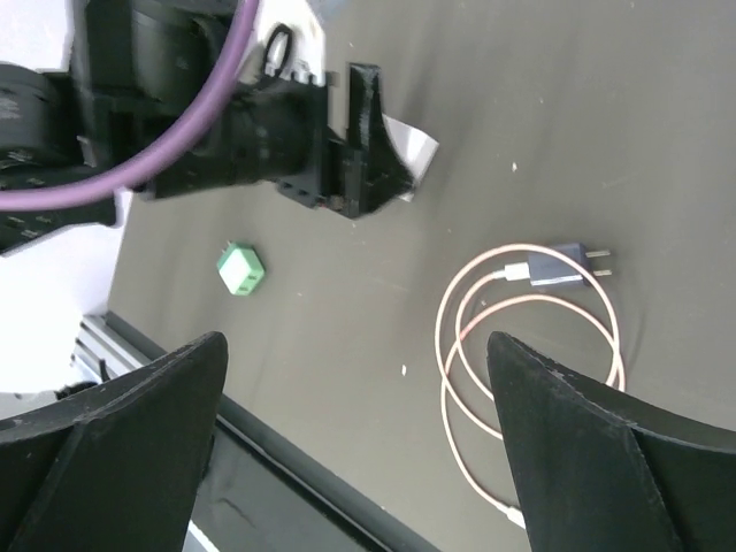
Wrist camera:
Estimate how far from the lens the surface at column 37, row 342 is. Roughly is fine. Write numbers in words. seventy-two centimetres
Estimate how far from the lens the surface at column 524, row 162 is. Roughly is fine. Write numbers in words. thirty-four centimetres
Estimate how far from the lens the surface at column 248, row 145 is. Roughly is fine. Write numbers in words. twenty-seven centimetres
